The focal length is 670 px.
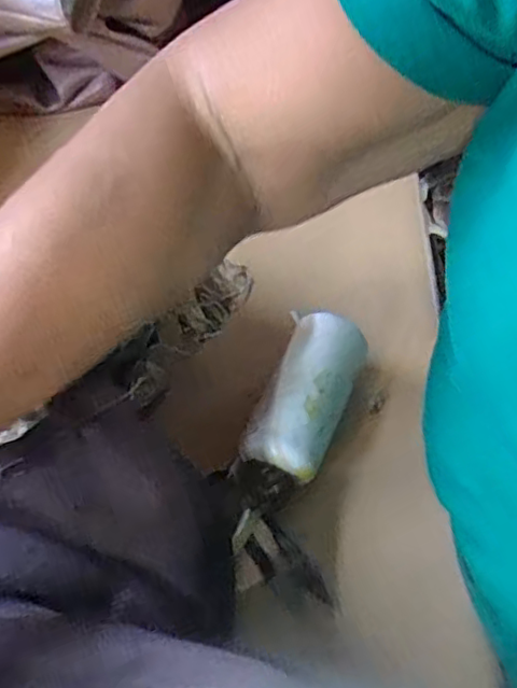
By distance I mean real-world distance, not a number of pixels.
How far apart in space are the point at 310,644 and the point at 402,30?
0.280 metres

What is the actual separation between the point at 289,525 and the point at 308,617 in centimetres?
5.0

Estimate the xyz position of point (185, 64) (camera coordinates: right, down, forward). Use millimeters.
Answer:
(-26, -103, 261)

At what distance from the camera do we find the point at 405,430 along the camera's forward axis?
0.387m

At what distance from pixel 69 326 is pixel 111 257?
0.097ft

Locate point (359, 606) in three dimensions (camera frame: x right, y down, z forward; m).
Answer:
(0.053, 0.139, 0.344)

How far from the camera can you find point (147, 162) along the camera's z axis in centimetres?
25.7

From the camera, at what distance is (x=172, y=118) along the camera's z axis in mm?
261

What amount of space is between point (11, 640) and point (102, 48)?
0.424m

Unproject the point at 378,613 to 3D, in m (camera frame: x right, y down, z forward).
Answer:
(0.063, 0.142, 0.342)

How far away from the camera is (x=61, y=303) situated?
0.815 feet

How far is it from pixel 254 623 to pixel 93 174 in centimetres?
23.0

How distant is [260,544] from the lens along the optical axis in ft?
1.190

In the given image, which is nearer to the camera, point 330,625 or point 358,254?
point 330,625

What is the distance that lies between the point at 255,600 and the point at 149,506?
93mm

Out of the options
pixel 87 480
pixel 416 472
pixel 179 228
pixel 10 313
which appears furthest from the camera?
pixel 416 472

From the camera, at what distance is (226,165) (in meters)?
0.270

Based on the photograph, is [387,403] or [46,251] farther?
[387,403]

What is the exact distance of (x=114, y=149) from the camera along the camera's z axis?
0.851ft

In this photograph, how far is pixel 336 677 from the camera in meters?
0.326

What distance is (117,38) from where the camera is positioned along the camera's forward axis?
0.525 m

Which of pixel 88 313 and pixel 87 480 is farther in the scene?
pixel 87 480

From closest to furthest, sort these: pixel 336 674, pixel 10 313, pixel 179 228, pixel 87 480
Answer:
pixel 10 313 → pixel 179 228 → pixel 87 480 → pixel 336 674
